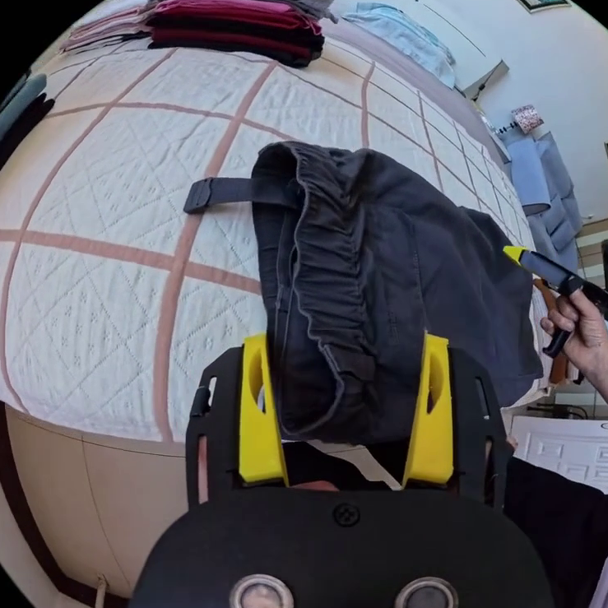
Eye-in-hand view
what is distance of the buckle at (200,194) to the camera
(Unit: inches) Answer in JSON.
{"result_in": 6.1}
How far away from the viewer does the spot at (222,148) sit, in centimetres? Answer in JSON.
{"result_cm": 18.4}
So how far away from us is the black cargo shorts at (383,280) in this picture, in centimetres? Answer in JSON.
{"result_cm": 17.2}
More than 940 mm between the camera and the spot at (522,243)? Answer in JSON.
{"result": false}
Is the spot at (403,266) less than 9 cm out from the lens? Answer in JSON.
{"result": false}
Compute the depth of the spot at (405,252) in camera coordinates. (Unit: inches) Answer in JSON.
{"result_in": 7.5}
